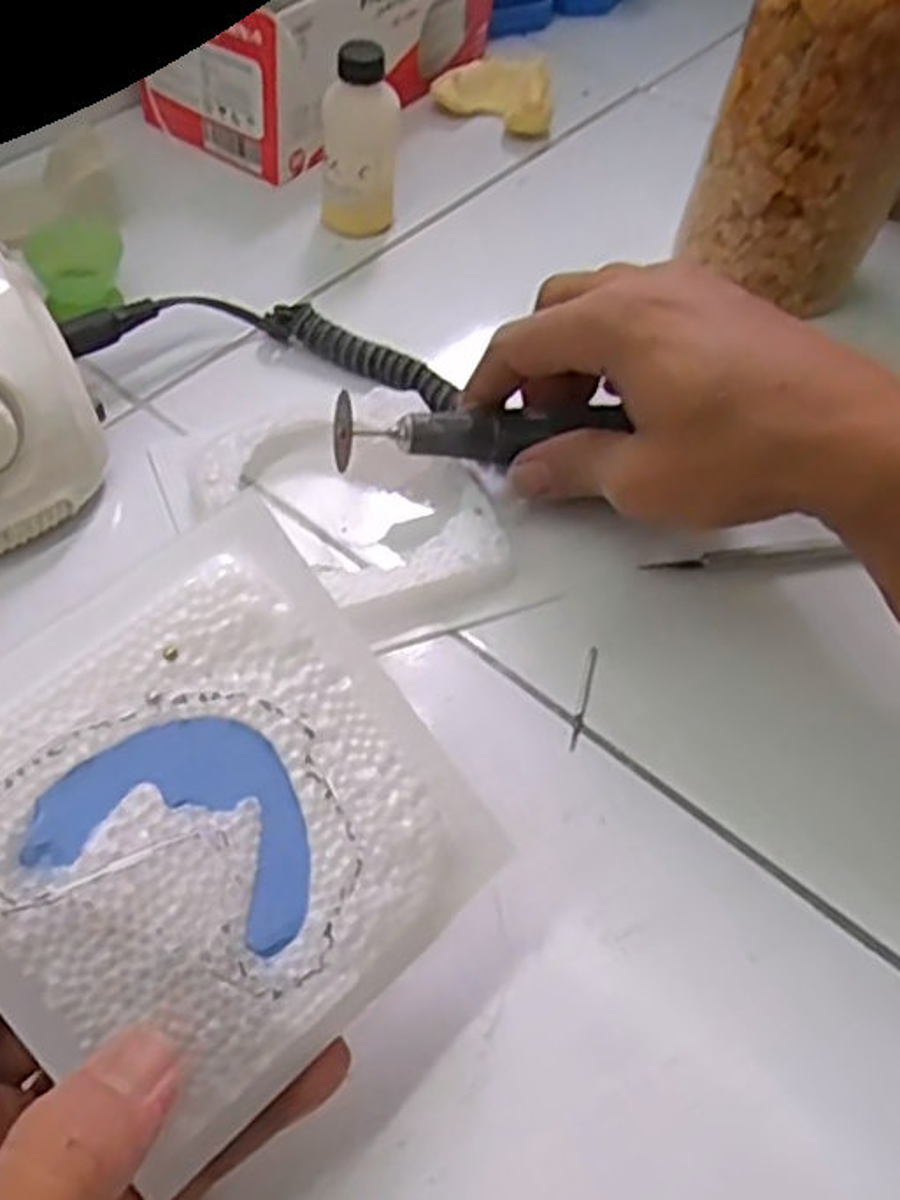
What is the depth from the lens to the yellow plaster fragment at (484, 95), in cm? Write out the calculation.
Edges: (430, 96), (552, 96)
Physical span parallel to the image plane ≈ 7.0 cm
Span in the image = 552 - 430 = 122 px
Focal length ≈ 1030 px
Depth = focal length × physical span / span in the image = 1030 × 7.0 / 122 = 59.1 cm
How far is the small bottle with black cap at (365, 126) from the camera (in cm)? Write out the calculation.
Edges: (362, 38), (360, 239)
Physical span parallel to the image plane ≈ 9.6 cm
Span in the image = √((362 - 360)² + (239 - 38)²) = 201 px
Depth = focal length × physical span / span in the image = 1030 × 9.6 / 201 = 49.2 cm
